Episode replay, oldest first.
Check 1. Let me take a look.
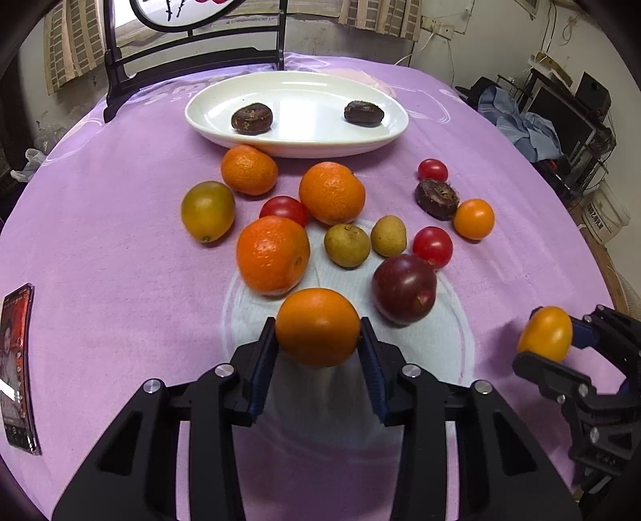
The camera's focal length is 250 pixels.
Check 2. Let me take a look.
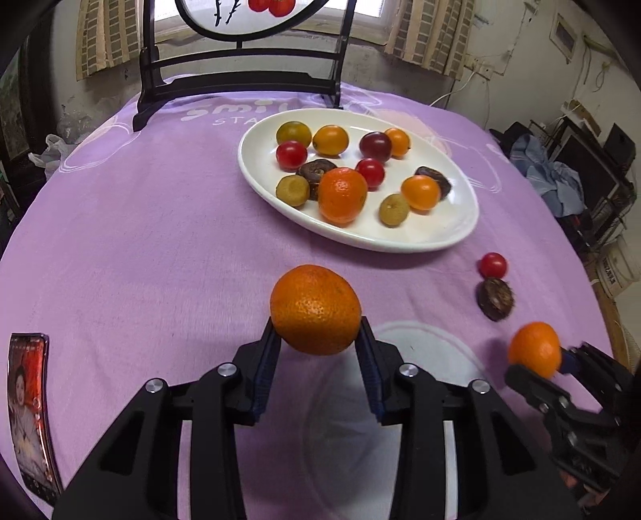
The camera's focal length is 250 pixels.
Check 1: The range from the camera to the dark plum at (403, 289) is 118 mm.
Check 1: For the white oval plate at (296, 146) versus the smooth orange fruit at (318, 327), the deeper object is the white oval plate.
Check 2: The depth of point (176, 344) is 130 mm.
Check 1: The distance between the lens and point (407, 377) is 72 mm.
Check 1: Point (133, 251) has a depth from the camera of 144 mm.
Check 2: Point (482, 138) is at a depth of 423 mm.
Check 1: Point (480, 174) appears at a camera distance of 245 mm.
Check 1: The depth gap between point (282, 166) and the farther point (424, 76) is 251 mm.
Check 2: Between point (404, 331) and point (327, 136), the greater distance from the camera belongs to point (327, 136).
